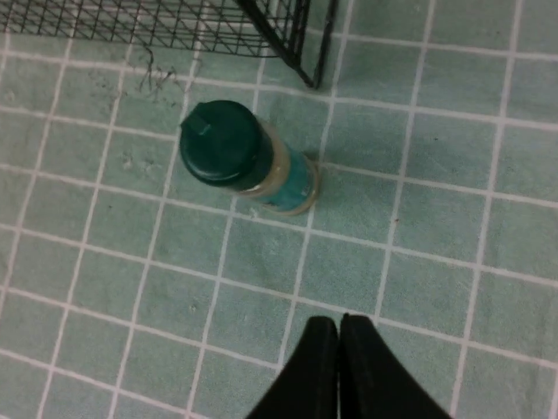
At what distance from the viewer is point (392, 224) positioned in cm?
30.3

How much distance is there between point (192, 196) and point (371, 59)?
0.463 ft

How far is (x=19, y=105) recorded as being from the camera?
1.298 feet

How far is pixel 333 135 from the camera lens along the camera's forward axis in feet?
1.054

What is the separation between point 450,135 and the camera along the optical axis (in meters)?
0.301

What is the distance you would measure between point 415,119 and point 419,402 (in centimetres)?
25.1

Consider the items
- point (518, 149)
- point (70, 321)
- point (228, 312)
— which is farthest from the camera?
point (70, 321)

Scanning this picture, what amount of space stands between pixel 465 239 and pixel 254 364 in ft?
0.473

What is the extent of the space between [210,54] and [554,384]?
0.283m

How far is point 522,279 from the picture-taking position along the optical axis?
0.905 feet

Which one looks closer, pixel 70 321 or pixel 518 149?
pixel 518 149

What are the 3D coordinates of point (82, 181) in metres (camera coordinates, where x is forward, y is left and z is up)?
(0.370, 0.133, 0.019)

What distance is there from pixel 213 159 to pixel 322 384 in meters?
0.151

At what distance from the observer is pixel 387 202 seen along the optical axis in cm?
30.5

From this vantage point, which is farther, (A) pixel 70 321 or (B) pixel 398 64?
(A) pixel 70 321

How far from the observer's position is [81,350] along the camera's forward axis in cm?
35.3

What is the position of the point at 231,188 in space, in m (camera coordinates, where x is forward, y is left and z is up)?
(0.230, 0.020, 0.009)

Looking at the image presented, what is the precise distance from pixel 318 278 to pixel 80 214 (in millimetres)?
170

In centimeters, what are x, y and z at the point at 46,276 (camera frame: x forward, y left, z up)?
(36.8, 15.5, -4.5)

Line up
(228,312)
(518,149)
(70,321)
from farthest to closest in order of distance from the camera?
(70,321) → (228,312) → (518,149)

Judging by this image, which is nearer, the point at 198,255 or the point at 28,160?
the point at 198,255

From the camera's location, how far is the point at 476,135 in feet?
0.971

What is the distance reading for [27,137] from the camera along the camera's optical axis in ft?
1.277
